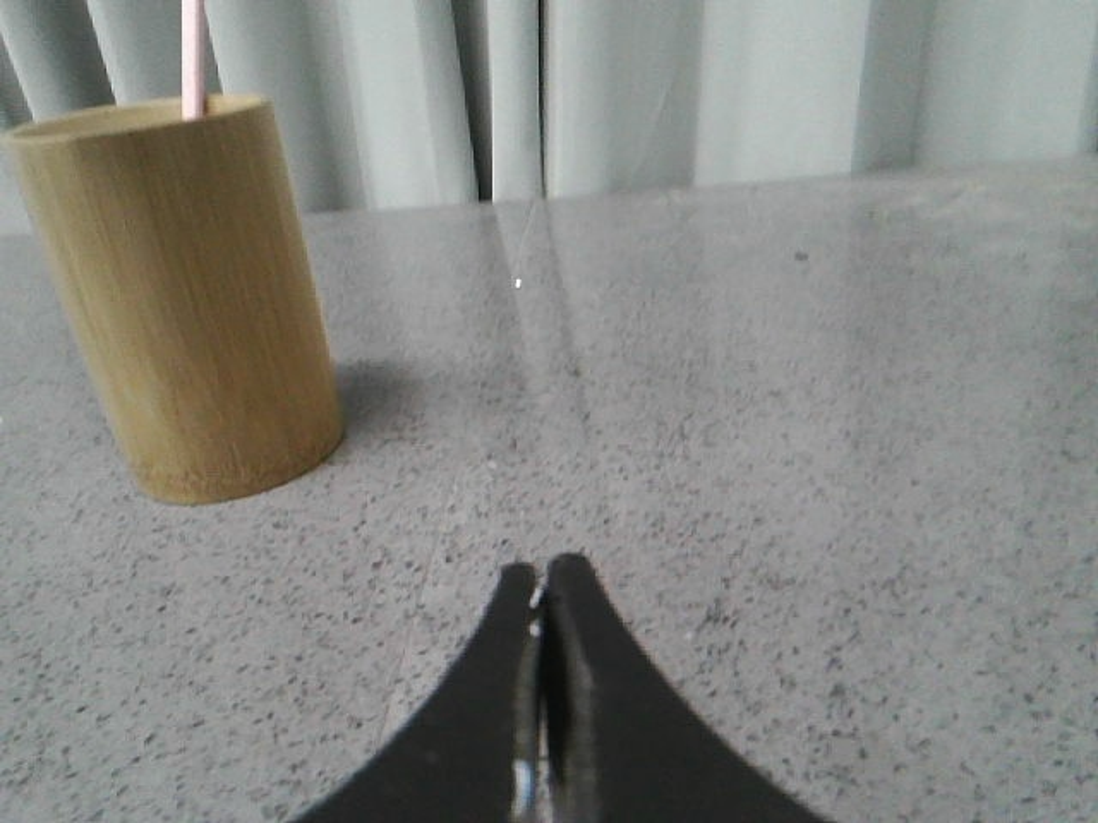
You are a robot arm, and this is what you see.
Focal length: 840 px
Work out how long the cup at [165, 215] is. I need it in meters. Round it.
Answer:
0.15 m
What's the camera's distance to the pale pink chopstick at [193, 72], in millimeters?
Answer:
301 mm
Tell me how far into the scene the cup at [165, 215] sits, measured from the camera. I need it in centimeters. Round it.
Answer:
25 cm
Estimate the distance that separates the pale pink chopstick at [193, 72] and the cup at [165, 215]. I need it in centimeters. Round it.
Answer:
8 cm
